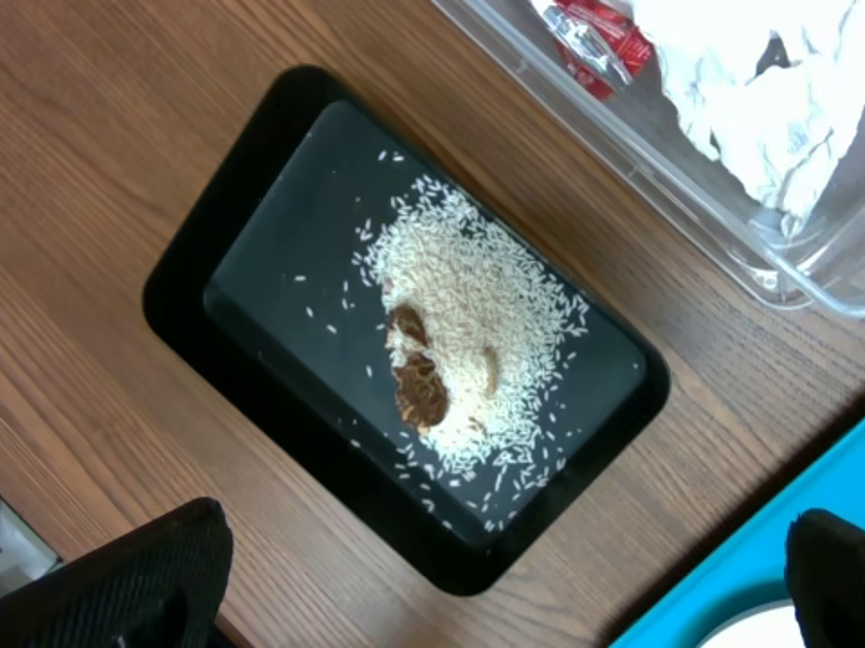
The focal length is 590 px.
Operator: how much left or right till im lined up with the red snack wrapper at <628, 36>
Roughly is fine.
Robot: right by 0.05 metres
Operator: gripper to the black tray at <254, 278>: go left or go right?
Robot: left
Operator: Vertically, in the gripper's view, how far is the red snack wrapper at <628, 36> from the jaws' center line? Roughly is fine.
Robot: up by 0.07 metres
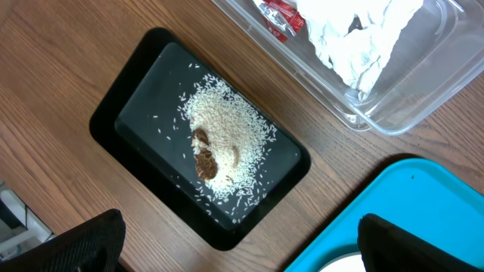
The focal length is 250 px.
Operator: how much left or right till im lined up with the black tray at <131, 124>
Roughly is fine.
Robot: left by 0.17 metres
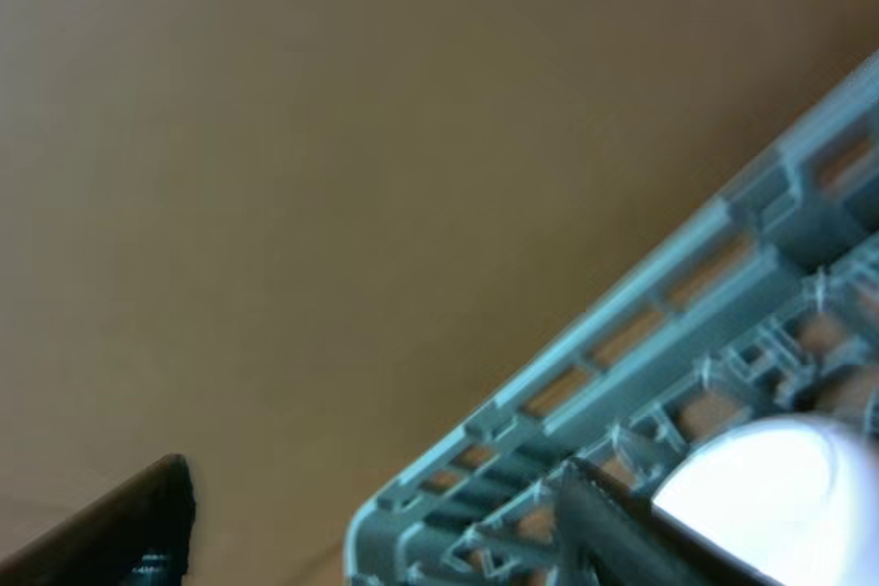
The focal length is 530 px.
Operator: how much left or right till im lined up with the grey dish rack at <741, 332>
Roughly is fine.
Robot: right by 0.20 metres
